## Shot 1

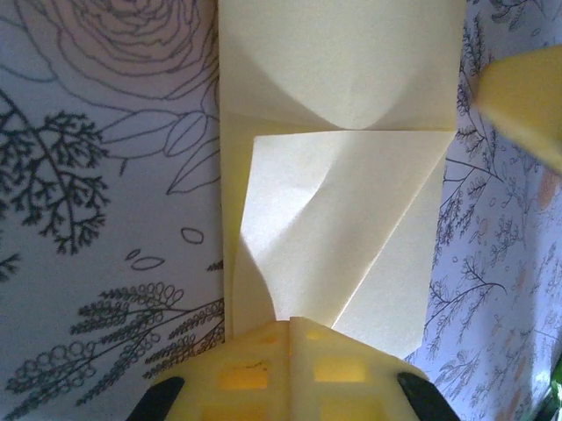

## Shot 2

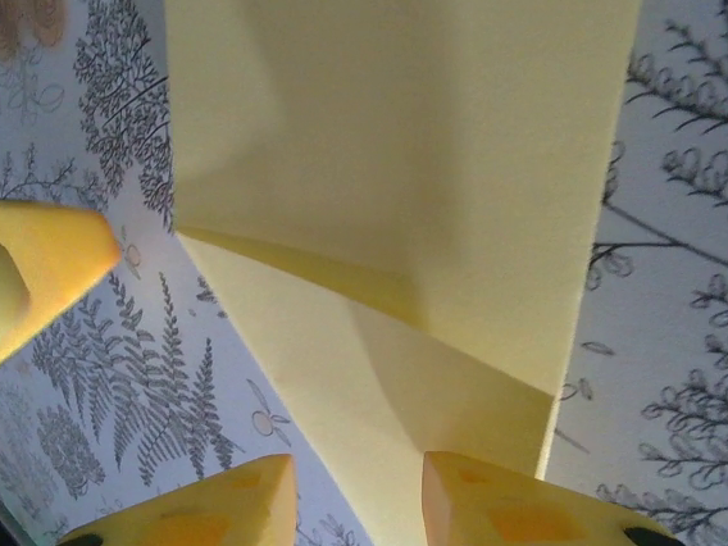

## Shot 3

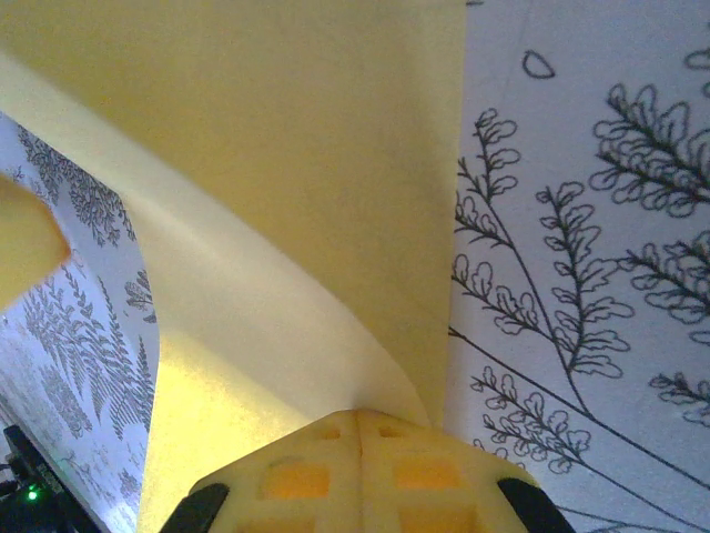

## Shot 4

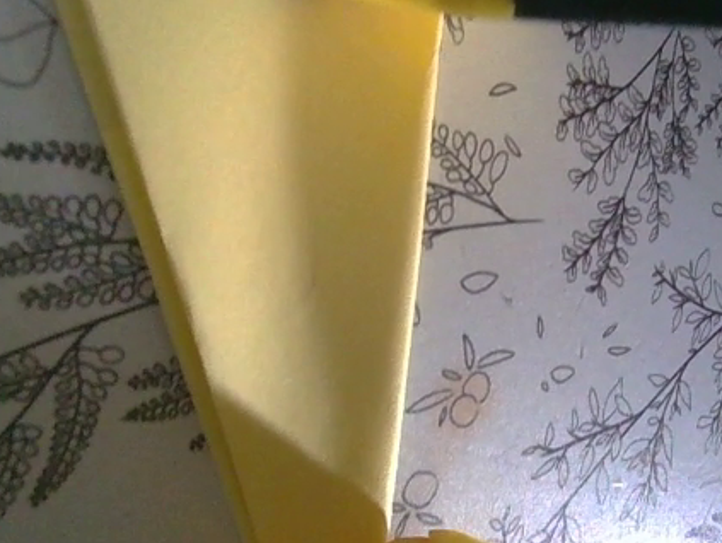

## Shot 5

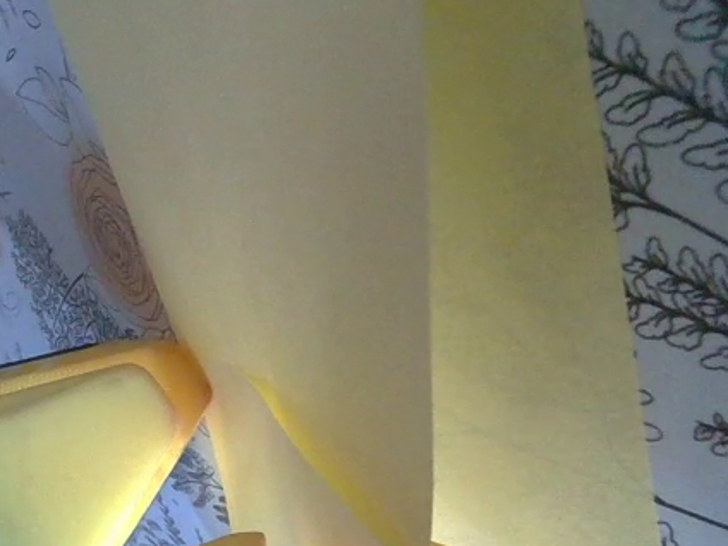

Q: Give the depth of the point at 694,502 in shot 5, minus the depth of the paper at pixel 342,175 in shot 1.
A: -27 mm
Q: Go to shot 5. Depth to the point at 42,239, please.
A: 180 mm
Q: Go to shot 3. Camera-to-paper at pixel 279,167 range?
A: 76 mm
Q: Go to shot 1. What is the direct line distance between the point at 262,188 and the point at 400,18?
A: 66 mm
